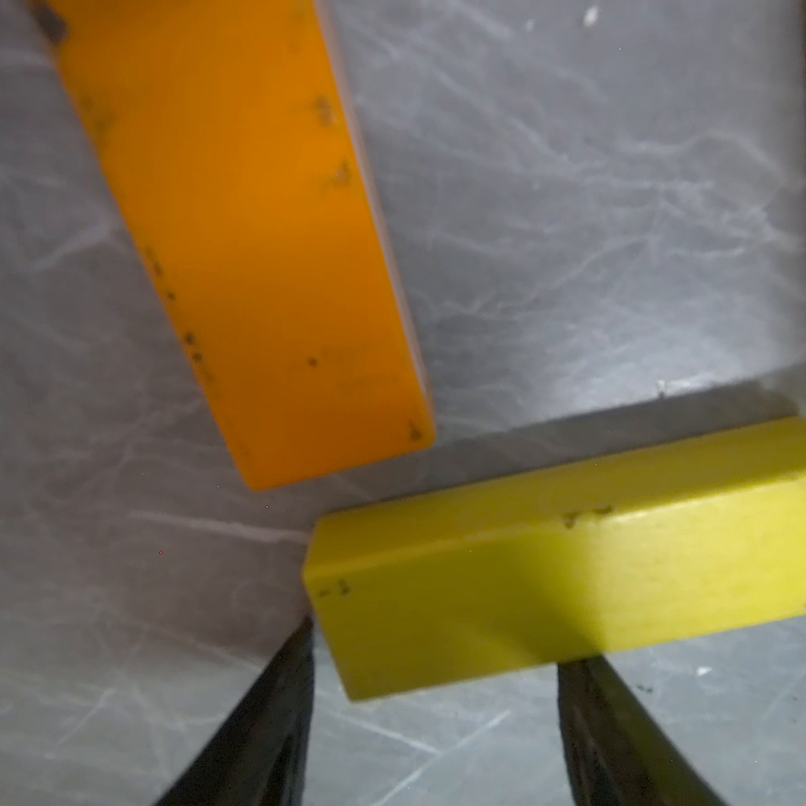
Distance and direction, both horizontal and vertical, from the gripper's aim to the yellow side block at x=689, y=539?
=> right by 4.0 centimeters; up by 3.6 centimeters
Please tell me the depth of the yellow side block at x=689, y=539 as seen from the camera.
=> 7.2 centimeters
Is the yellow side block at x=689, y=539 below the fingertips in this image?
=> no
